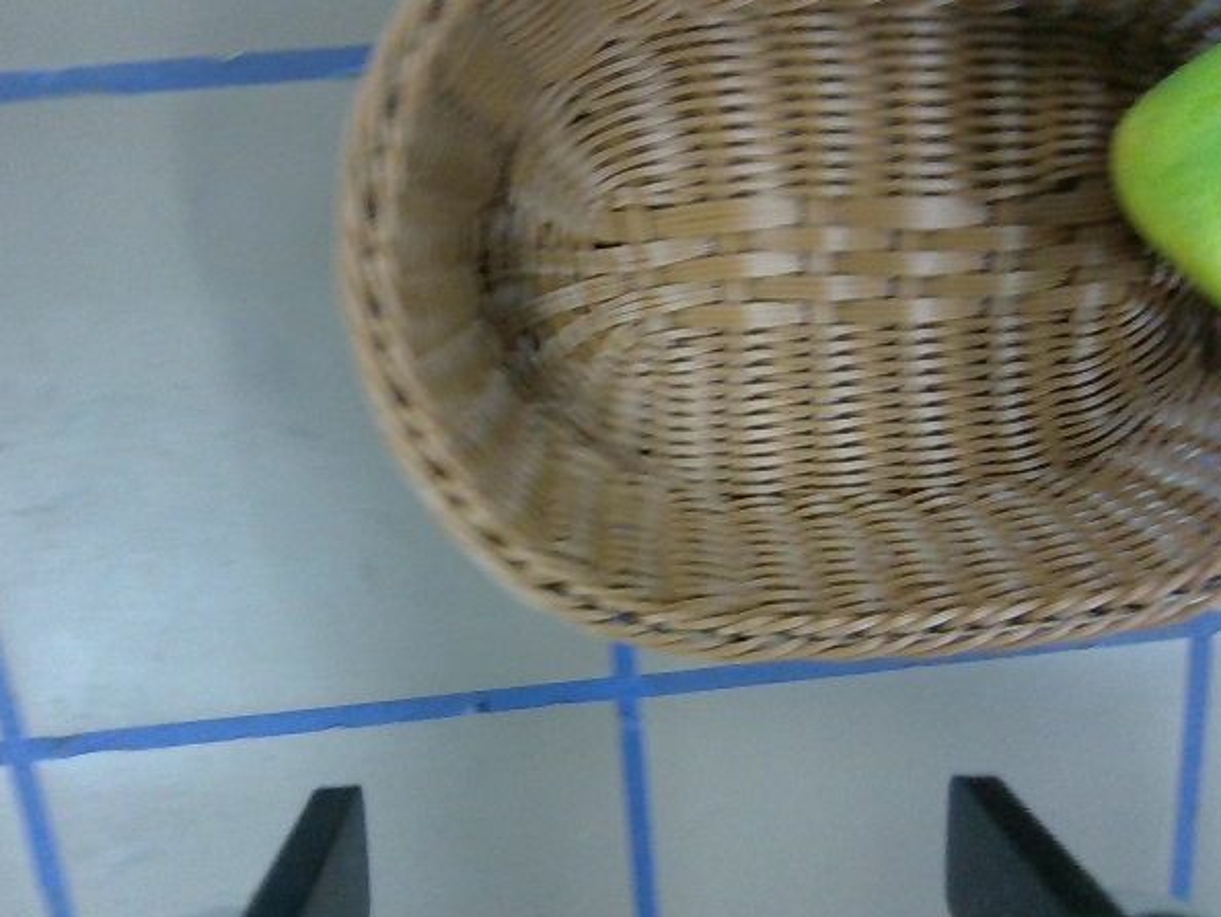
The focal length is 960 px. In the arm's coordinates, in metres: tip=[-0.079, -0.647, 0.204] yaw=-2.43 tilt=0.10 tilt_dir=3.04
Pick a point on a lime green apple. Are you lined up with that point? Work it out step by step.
Lime green apple: at (1172, 151)
Spot straight below the gripper: (591, 574)
Offset right in the image ≈ 0.178 m
Offset up in the image ≈ 0.120 m
Image right, in the arm's axes = (cos(yaw), sin(yaw)) = (cos(-2.43), sin(-2.43)) = (-0.757, -0.653)
Image up, in the arm's axes = (-sin(yaw), cos(yaw)) = (0.653, -0.757)
Move = offset right × image right + offset up × image up = 0.178 × (-0.757, -0.653) + 0.120 × (0.653, -0.757) = (-0.056, -0.207) m
Goal = tip + move = (-0.079, -0.647) + (-0.056, -0.207) = (-0.135, -0.854) m
Length of the move = √((-0.056)² + (-0.207)²) = 0.214 m
Lined up (within 0.02 m)? 0.214 ≥ 0.02, so no
